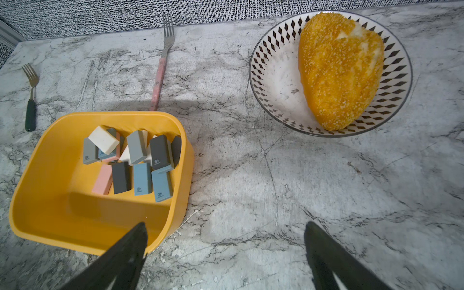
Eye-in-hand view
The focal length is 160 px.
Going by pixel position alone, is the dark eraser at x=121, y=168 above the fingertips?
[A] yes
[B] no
A
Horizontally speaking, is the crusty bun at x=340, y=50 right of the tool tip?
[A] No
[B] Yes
B
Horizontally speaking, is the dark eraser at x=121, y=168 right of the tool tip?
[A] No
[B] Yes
A
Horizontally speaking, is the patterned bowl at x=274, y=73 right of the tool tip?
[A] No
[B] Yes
B
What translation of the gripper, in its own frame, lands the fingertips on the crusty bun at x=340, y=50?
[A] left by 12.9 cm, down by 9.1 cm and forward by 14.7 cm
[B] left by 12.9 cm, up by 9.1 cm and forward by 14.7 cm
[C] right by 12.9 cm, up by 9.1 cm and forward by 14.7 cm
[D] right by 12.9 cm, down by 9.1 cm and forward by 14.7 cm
C
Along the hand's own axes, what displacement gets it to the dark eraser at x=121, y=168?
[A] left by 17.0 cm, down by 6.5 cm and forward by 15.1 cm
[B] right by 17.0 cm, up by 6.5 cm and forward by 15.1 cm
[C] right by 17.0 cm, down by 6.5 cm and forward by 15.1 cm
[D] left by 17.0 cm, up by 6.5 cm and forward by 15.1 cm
A
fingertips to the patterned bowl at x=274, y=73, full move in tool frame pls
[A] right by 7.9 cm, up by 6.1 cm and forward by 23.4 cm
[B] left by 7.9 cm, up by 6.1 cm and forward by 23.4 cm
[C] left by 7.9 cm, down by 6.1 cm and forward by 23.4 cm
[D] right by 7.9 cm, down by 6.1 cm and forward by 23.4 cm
A
